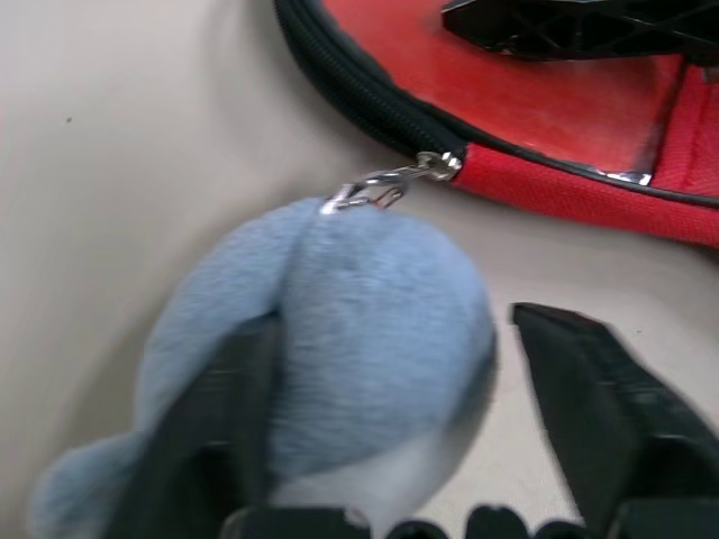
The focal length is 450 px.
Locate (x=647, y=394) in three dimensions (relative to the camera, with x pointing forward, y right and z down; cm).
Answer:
(6.6, 4.4, 1.9)

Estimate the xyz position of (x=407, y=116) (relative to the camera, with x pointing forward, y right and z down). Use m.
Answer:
(0.128, 0.014, -0.046)

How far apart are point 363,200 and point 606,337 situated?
0.063 m

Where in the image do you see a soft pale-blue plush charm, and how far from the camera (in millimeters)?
(338,349), 83 millimeters

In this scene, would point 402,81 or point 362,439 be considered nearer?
point 362,439

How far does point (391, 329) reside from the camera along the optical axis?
8.5cm

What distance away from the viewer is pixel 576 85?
0.150 metres

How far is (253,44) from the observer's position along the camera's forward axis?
15.5 centimetres

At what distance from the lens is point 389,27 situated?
0.470 ft

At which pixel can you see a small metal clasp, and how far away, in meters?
[388,185], 0.130 meters

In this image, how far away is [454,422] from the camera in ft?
0.291

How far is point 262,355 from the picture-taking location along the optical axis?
3.13 inches

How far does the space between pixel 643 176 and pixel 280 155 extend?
118 mm

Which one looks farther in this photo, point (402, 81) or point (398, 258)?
point (402, 81)

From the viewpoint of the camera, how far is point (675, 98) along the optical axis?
156 mm

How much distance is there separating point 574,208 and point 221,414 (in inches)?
4.70

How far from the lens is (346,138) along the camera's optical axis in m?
0.147

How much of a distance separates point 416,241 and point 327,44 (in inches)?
2.96
